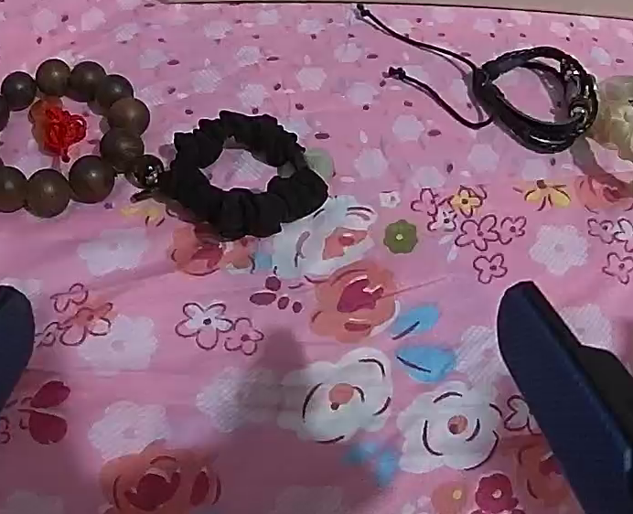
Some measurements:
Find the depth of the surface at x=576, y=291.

21.2 cm

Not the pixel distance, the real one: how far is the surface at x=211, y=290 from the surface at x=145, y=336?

3.0 cm

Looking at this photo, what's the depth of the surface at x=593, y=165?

24.9 cm

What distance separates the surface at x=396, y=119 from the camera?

26.2 cm

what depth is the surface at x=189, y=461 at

17.4 cm

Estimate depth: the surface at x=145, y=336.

19.6 cm

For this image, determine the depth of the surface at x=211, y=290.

20.8 cm

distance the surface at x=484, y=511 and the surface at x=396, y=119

17.8 cm

